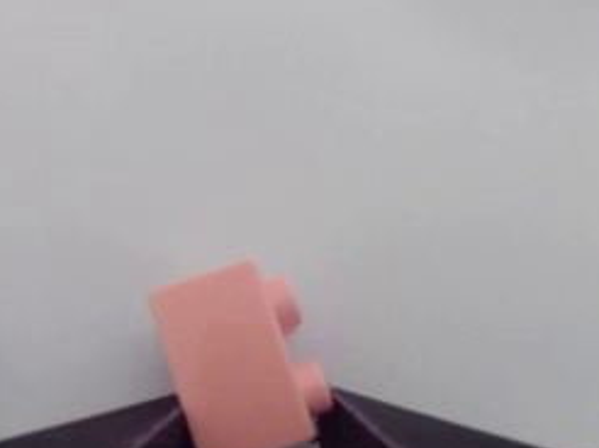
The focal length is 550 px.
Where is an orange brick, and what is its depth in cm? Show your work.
Location: (232, 354)
Edge pixels: (172, 387), (289, 344)
Apparent size = √((289 − 172)² + (387 − 344)²) = 125 px
Real size ≈ 2.0 cm
Depth = focal length × real size ÷ apparent size = 550 × 2.0 ÷ 125 = 8.8 cm
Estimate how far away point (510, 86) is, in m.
0.136
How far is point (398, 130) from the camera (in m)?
0.132
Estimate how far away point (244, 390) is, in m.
0.088
